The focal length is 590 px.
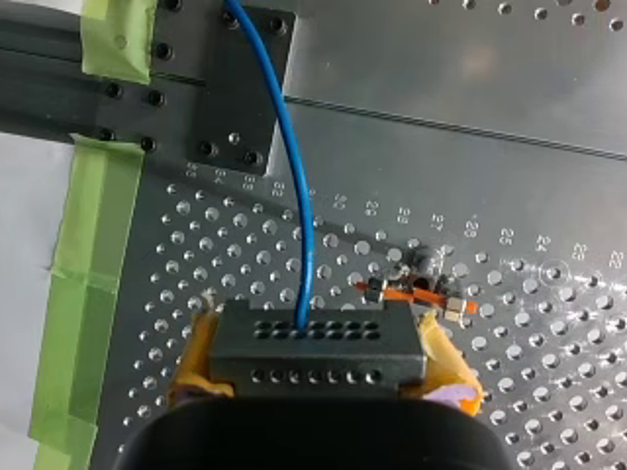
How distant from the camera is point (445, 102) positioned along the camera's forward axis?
13.75 inches

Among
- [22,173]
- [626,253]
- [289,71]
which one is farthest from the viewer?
[22,173]

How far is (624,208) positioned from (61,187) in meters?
0.353

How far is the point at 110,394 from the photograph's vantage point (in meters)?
0.400

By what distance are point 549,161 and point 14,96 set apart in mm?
357

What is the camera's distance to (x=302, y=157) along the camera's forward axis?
1.217 feet

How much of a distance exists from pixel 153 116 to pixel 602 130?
27.1 cm

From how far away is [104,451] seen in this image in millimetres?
402

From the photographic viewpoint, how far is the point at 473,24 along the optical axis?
0.344 meters

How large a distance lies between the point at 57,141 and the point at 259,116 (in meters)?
0.146

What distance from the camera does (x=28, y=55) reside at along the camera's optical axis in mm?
413

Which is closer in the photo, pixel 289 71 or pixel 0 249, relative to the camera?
pixel 289 71

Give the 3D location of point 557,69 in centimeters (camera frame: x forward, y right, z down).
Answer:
(33.6, 13.7, -9.3)

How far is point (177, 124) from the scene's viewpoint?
0.383 m

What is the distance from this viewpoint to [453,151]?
34.9 centimetres

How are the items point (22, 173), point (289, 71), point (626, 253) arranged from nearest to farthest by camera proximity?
point (626, 253) < point (289, 71) < point (22, 173)

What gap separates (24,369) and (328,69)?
29.4 centimetres

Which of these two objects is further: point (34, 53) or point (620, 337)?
point (34, 53)

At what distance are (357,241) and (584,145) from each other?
13.9 centimetres

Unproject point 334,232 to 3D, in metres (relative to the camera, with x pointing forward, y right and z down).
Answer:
(0.365, 0.013, -0.002)

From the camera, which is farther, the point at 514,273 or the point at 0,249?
the point at 0,249

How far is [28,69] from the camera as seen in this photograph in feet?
1.356

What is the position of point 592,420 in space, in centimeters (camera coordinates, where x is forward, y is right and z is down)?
(33.9, 16.0, 10.6)
